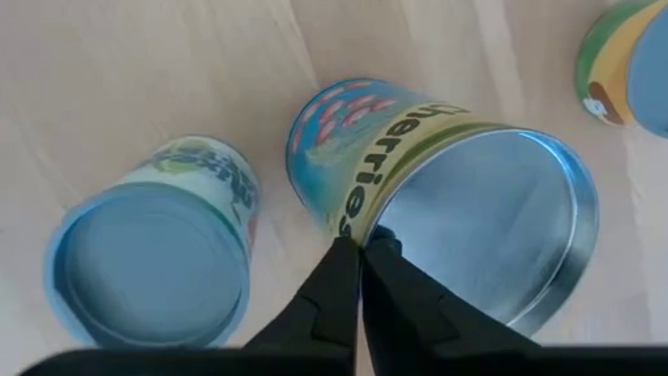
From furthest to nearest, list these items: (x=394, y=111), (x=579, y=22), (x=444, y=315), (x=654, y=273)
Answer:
(x=654, y=273)
(x=579, y=22)
(x=394, y=111)
(x=444, y=315)

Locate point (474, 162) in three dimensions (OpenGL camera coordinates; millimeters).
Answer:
(37, 7, -115)

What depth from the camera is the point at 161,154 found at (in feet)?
0.551

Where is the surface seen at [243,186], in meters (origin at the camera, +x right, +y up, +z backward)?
(-0.039, 0.001, -0.178)

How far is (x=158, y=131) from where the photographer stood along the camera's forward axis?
0.635 feet

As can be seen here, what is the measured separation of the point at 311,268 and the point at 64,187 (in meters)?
0.130

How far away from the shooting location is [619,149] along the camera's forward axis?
0.741 feet

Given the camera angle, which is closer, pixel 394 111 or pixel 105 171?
pixel 394 111

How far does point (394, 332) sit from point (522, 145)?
0.069 meters

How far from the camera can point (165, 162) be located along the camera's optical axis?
149mm

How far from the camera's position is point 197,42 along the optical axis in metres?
0.184

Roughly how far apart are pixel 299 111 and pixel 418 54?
0.203ft

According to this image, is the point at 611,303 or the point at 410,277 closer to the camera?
the point at 410,277

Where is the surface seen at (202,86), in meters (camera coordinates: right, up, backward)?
(-0.061, 0.047, -0.190)

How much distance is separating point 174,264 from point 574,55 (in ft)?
0.672

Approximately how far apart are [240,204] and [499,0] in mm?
150

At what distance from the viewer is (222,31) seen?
0.605 feet

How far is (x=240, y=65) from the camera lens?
0.190 meters

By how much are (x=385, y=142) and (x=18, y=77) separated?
0.571 ft

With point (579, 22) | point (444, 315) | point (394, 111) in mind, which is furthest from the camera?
point (579, 22)

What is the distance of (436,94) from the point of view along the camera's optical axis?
20.5 cm

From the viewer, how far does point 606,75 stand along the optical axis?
192 mm

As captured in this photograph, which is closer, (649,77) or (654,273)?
(649,77)
